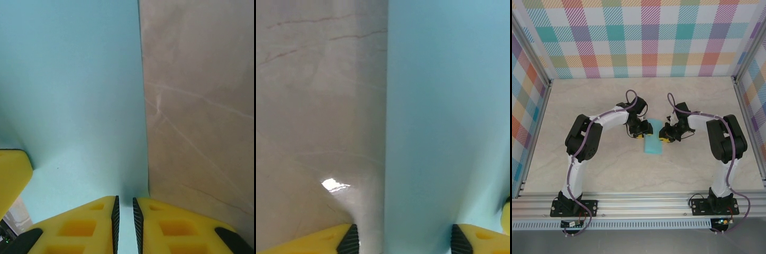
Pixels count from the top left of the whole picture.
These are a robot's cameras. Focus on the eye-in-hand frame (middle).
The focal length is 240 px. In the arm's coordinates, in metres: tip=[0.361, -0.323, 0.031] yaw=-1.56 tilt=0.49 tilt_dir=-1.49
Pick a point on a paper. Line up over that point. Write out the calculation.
Paper: pixel (466, 121)
Spot straight below the gripper: (395, 222)
Error right in the image ≈ 0.031 m
Error up in the image ≈ 0.040 m
Image right, in the arm's axes = (cos(yaw), sin(yaw)) = (cos(-1.56), sin(-1.56)) = (0.011, -1.000)
Image up, in the arm's axes = (-sin(yaw), cos(yaw)) = (1.000, 0.011)
Move = error right · image right + error up · image up = 0.031 · (0.011, -1.000) + 0.040 · (1.000, 0.011) = (0.040, -0.031) m
Target = tip + move = (0.361, -0.323) + (0.040, -0.031) = (0.401, -0.354) m
Length of the move = √(0.040² + (-0.031)²) = 0.051 m
Already lined up (within 0.02 m)? 0.051 ≥ 0.02, so no
